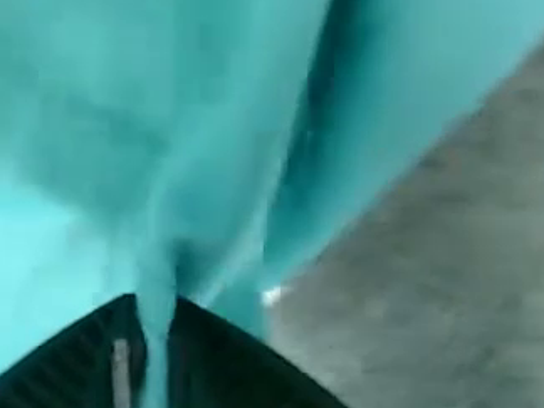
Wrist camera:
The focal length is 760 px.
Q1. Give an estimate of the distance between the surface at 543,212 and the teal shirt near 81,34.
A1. 106 mm

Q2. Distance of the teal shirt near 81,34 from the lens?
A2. 140 mm

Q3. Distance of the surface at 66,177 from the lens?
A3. 149 mm

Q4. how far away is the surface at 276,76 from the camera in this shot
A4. 139 mm

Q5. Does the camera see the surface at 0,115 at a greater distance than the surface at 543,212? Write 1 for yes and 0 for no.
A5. 0

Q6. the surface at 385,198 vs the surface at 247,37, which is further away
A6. the surface at 385,198

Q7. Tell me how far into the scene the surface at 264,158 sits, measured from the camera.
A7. 144 mm

